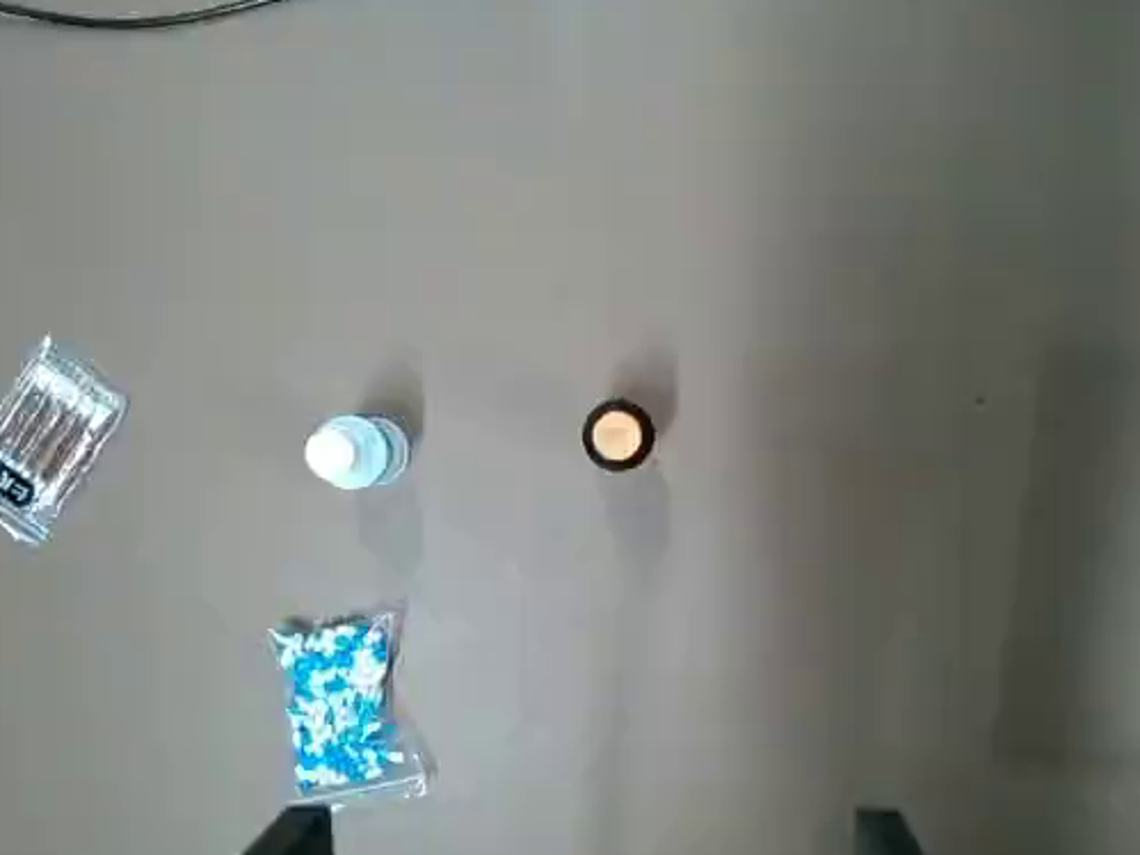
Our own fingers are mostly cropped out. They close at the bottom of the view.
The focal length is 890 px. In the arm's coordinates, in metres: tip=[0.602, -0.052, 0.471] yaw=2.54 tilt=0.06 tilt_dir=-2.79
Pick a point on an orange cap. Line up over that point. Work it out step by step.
Orange cap: at (620, 433)
Spot straight below the gripper: (623, 554)
Gap right in the image ≈ -0.001 m
Gap up in the image ≈ 0.081 m
Image right, in the arm's axes = (cos(yaw), sin(yaw)) = (cos(2.54), sin(2.54)) = (-0.824, 0.566)
Image up, in the arm's axes = (-sin(yaw), cos(yaw)) = (-0.566, -0.824)
Move = gap right × image right + gap up × image up = -0.001 × (-0.824, 0.566) + 0.081 × (-0.566, -0.824) = (-0.045, -0.067) m
New position = tip + move = (0.602, -0.052) + (-0.045, -0.067) = (0.557, -0.119) m
Distance to move = √((-0.045)² + (-0.067)²) = 0.081 m
Lined up before the move (within 0.02 m)? 0.081 ≥ 0.02, so no
